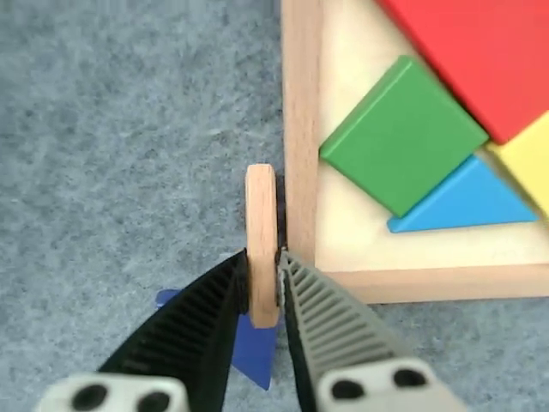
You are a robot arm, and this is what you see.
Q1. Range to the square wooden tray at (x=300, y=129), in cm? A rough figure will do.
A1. 11 cm from the camera.

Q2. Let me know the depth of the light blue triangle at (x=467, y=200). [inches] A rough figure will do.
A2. Roughly 5 in.

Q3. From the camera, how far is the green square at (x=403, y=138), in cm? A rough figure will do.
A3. Depth: 11 cm.

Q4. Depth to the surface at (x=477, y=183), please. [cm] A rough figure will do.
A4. Somewhere near 12 cm.

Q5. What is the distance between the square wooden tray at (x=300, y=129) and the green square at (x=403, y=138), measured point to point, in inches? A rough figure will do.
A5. Looks like 1 in.

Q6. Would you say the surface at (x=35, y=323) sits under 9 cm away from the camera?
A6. No.

